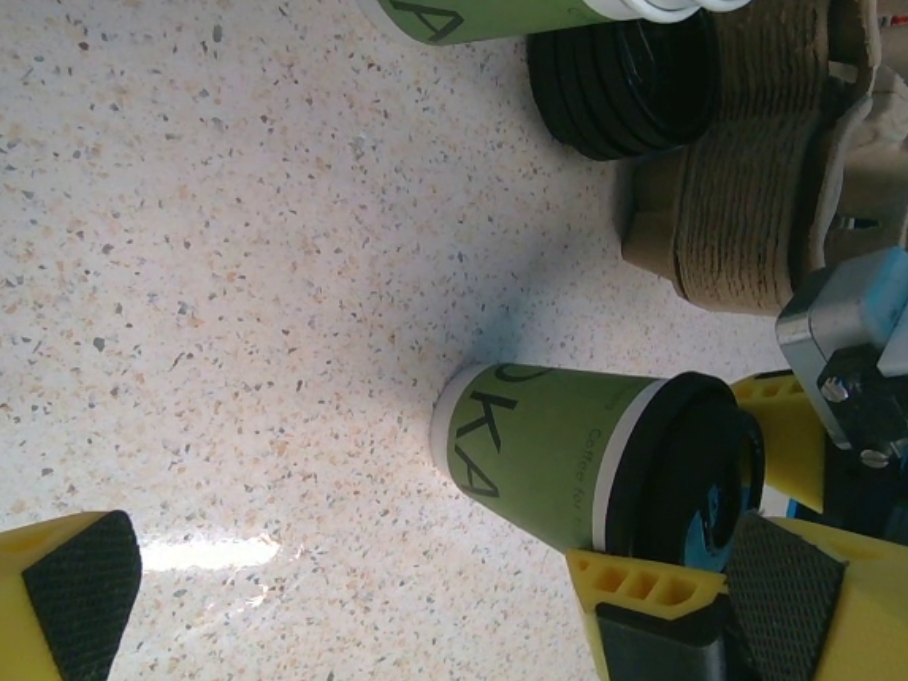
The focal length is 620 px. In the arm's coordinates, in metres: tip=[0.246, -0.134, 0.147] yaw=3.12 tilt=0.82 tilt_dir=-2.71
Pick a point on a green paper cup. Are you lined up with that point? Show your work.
Green paper cup: at (599, 461)
Going straight down, the gripper lands at: (127, 381)
Offset right in the image ≈ 0.119 m
Offset up in the image ≈ -0.030 m
Image right, in the arm's axes = (cos(yaw), sin(yaw)) = (cos(3.12), sin(3.12)) = (-1.000, 0.022)
Image up, in the arm's axes = (-sin(yaw), cos(yaw)) = (-0.022, -1.000)
Move = offset right · image right + offset up · image up = 0.119 · (-1.000, 0.022) + (-0.030) · (-0.022, -1.000) = (-0.118, 0.033) m
Target = tip + move = (0.246, -0.134) + (-0.118, 0.033) = (0.128, -0.101) m
Distance to move = √((-0.118)² + 0.033²) = 0.123 m
Lined up (within 0.02 m)? 0.123 ≥ 0.02, so no
